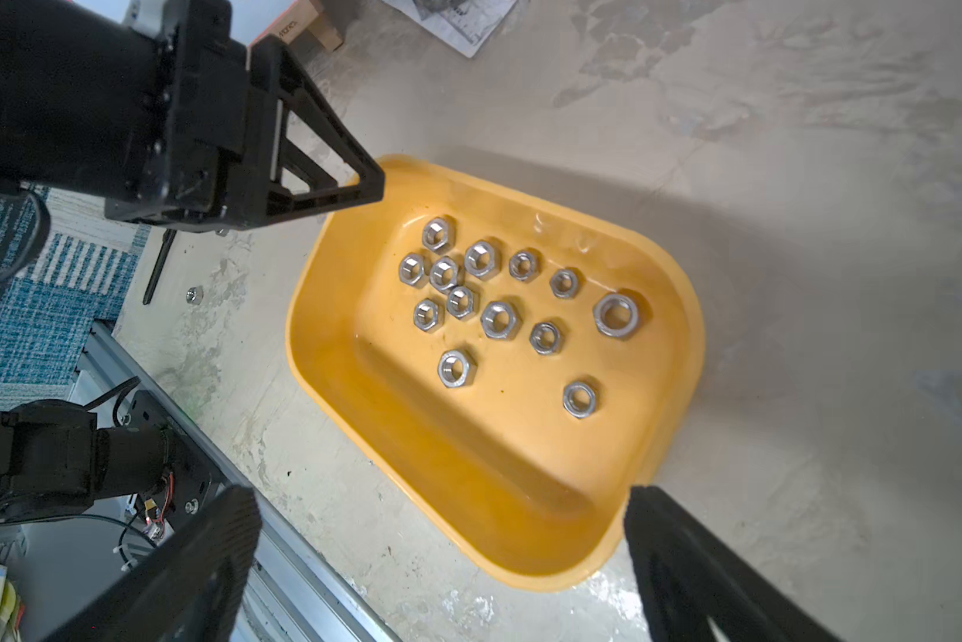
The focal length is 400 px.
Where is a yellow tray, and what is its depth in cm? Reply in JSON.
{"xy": [519, 476], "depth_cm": 24.7}
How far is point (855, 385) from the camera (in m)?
0.18
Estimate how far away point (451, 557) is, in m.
0.26
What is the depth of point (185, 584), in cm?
7.1
